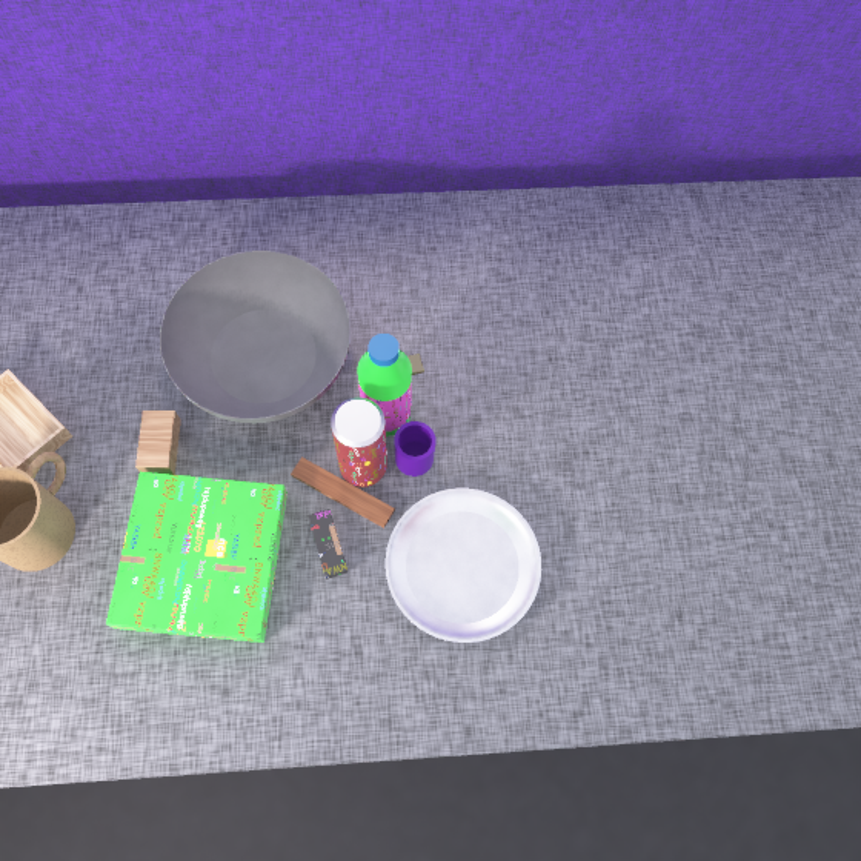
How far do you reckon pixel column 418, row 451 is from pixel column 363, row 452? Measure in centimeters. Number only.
13
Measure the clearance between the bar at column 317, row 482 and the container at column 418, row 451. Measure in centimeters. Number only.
4
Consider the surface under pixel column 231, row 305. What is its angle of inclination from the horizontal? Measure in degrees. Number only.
37
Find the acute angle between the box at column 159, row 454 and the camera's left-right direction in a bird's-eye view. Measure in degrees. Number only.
90
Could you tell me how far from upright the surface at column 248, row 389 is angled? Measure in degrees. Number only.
90
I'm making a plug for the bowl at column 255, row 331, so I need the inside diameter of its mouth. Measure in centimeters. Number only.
21
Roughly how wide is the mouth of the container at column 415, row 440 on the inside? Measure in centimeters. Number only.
4
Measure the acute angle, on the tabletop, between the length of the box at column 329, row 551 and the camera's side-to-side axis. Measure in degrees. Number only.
72
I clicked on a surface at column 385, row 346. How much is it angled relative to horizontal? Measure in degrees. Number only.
0
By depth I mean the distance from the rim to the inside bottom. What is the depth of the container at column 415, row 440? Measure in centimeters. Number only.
5
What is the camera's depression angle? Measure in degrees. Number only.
68
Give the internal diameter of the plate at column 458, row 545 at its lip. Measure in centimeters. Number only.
16
